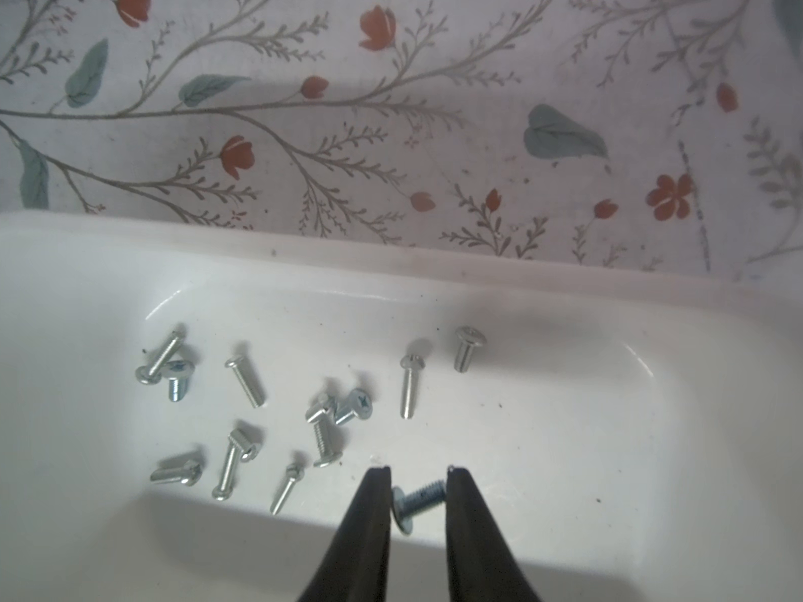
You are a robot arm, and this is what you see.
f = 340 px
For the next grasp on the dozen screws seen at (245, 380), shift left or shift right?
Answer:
left
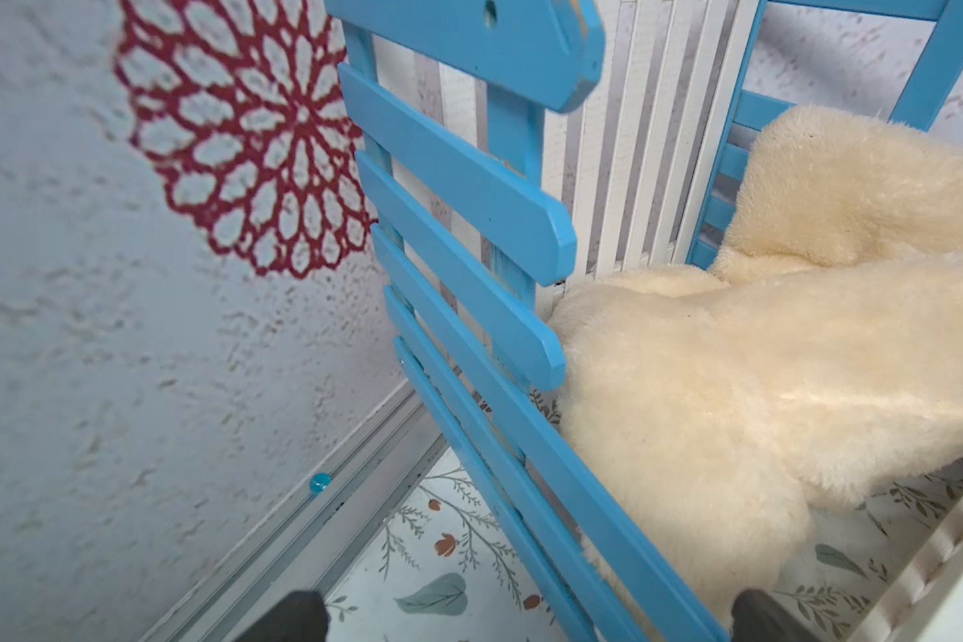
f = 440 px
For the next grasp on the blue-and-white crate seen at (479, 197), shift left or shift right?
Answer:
left
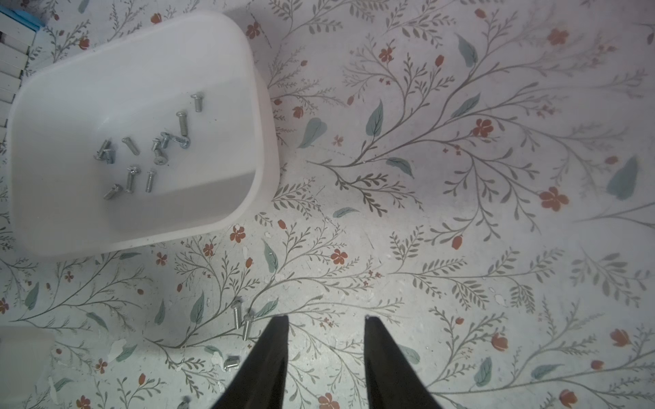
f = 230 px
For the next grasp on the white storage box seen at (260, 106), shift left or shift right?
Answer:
left
